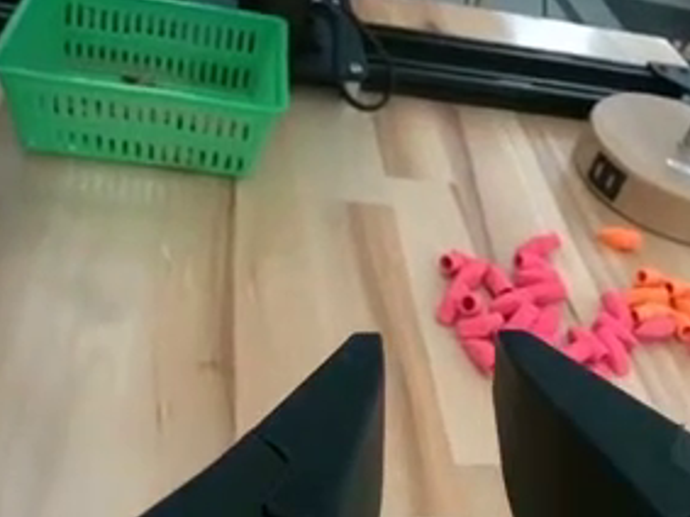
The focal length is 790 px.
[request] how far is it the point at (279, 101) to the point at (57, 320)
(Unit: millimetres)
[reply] ~165 mm
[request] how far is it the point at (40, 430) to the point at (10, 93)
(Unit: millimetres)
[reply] ~184 mm
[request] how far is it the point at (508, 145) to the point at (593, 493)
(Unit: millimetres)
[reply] ~497 mm
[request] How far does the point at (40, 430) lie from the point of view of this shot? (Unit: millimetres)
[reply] ~315 mm
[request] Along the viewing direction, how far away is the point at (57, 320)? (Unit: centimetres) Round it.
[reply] ~36 cm
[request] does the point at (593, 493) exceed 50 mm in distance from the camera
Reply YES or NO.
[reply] YES
